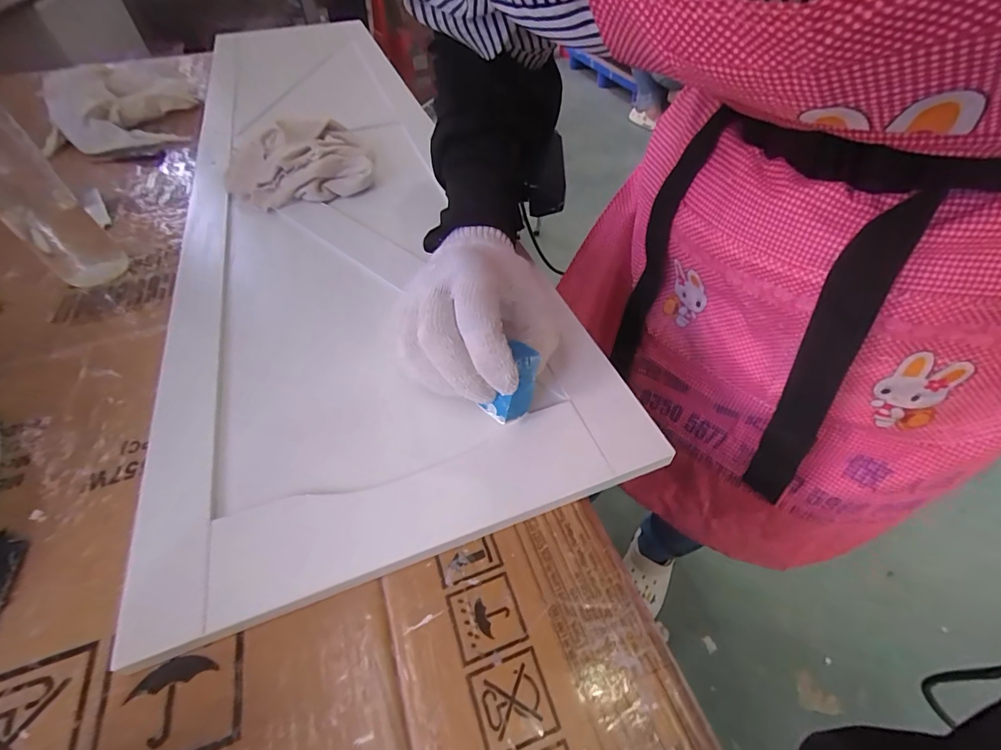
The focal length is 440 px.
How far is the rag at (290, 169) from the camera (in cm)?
49.3
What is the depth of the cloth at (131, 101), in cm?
64.4
